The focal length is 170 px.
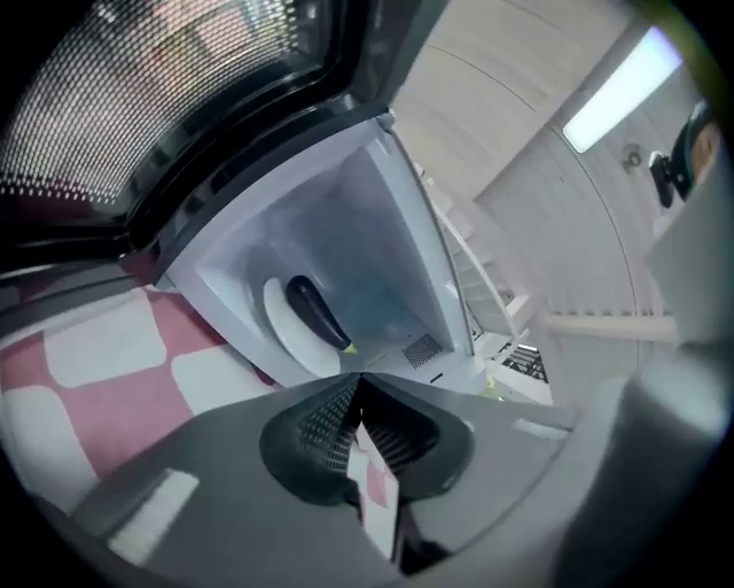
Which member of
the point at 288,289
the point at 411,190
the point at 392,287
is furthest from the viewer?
the point at 392,287

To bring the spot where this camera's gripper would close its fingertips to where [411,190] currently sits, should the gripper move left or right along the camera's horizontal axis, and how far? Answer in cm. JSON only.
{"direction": "right", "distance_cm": 3.5}

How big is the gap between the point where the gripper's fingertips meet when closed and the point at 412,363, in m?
0.174

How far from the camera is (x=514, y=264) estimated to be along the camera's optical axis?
69.88 inches

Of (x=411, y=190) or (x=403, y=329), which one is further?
(x=403, y=329)

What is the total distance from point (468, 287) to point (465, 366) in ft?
5.257

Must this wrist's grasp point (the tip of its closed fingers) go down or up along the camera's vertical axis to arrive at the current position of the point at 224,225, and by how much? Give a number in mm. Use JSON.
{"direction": "up", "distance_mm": 103}

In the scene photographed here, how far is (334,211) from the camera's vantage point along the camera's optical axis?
0.351 m

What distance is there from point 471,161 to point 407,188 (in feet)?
7.757

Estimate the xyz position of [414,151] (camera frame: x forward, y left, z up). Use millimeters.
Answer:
(2010, -749, 1996)

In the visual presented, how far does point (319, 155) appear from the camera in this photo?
4.21 inches

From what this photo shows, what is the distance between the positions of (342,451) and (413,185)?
0.205m

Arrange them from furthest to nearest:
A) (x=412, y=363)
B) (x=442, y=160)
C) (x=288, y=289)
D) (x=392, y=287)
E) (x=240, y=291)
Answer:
(x=442, y=160)
(x=392, y=287)
(x=412, y=363)
(x=288, y=289)
(x=240, y=291)

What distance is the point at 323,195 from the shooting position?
1.042 ft

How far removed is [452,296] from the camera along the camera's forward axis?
0.627 ft

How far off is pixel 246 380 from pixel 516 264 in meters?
2.685

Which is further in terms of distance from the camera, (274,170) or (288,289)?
(288,289)

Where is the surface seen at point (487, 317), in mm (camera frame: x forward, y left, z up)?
(1513, -1274, -269)

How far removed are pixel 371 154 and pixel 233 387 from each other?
0.795 ft

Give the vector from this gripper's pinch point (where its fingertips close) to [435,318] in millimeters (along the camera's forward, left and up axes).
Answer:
(112, -91, 16)

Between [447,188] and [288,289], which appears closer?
[288,289]

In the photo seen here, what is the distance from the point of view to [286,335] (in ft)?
0.536

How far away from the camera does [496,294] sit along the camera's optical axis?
49.19 inches

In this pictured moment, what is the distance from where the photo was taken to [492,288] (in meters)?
1.255

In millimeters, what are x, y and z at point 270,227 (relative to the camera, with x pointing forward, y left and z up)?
(301, 178, 122)

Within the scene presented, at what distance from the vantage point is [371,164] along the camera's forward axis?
0.413 ft

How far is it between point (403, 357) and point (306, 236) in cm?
31.1
